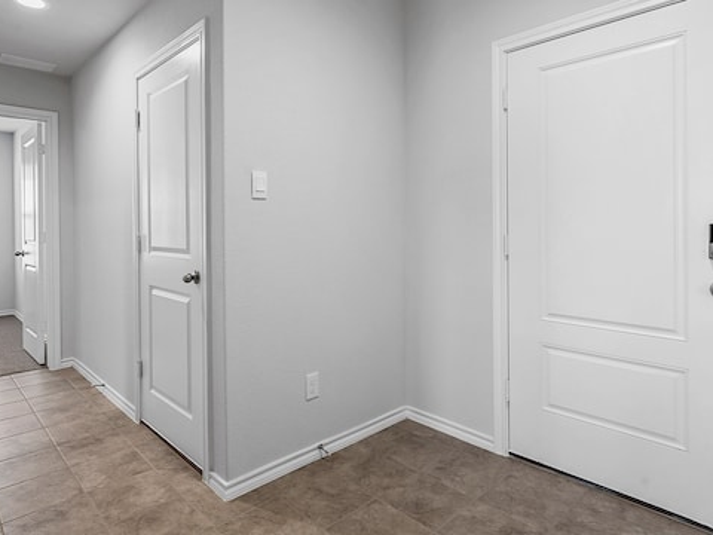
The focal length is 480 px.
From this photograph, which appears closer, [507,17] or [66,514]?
[66,514]

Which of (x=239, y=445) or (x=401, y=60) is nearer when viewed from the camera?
(x=239, y=445)

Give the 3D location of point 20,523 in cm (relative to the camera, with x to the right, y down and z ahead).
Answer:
(-130, 99, 182)

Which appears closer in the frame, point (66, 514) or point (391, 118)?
point (66, 514)

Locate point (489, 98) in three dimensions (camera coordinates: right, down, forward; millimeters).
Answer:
(644, -820, 2339)

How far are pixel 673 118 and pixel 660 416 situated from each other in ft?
3.77

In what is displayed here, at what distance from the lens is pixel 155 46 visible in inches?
101

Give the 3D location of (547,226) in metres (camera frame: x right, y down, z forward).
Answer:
(0.86, -0.18, 2.18)

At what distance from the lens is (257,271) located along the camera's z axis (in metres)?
2.12

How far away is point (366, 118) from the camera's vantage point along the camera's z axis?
101 inches

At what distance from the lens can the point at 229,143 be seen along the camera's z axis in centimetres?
201

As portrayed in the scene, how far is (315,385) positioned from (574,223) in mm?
1411

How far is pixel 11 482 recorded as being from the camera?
2112mm

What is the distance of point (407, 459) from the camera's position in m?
2.35

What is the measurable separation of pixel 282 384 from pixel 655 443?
5.13 feet

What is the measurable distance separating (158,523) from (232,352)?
2.28 ft

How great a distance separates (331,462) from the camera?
232cm

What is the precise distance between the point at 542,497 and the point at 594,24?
6.45 feet

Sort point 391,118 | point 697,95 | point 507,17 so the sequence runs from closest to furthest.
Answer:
1. point 697,95
2. point 507,17
3. point 391,118

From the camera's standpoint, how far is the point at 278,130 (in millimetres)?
2174

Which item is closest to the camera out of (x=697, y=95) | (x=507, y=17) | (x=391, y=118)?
(x=697, y=95)

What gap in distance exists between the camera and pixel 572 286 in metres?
2.12

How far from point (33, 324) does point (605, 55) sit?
4.61 meters
